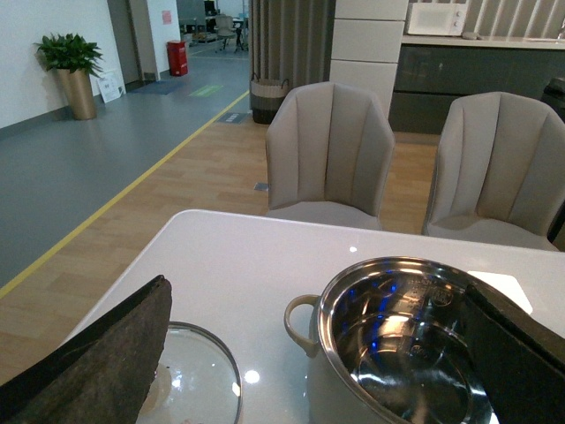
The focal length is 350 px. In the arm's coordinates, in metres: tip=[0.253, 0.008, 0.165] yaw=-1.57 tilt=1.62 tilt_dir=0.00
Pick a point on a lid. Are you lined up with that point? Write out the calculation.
Lid: at (197, 384)
Going straight down, the gripper lands: below the picture
Error right in the picture ≈ -0.111 m
Error up in the picture ≈ 0.230 m
Picture right, in the arm's axes = (cos(yaw), sin(yaw)) = (cos(-1.57), sin(-1.57)) = (0.001, -1.000)
Picture up, in the arm's axes = (-sin(yaw), cos(yaw)) = (1.000, 0.001)
Move = error right * picture right + error up * picture up = -0.111 * (0.001, -1.000) + 0.230 * (1.000, 0.001) = (0.230, 0.111) m
Target = tip + move = (0.253, 0.008) + (0.230, 0.111) = (0.483, 0.119) m
Length of the move = sqrt(0.230^2 + 0.111^2) = 0.255 m
Lined up (within 0.02 m)? 0.255 >= 0.02, so no
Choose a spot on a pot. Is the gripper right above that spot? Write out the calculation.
Pot: at (385, 348)
Going straight down, the gripper lands: below the picture
Error right in the picture ≈ 0.134 m
Error up in the picture ≈ 0.248 m
Picture right, in the arm's axes = (cos(yaw), sin(yaw)) = (cos(-1.57), sin(-1.57)) = (0.001, -1.000)
Picture up, in the arm's axes = (-sin(yaw), cos(yaw)) = (1.000, 0.001)
Move = error right * picture right + error up * picture up = 0.134 * (0.001, -1.000) + 0.248 * (1.000, 0.001) = (0.248, -0.134) m
Target = tip + move = (0.253, 0.008) + (0.248, -0.134) = (0.501, -0.126) m
Length of the move = sqrt(0.248^2 + (-0.134)^2) = 0.282 m
Lined up (within 0.02 m)? 0.282 >= 0.02, so no
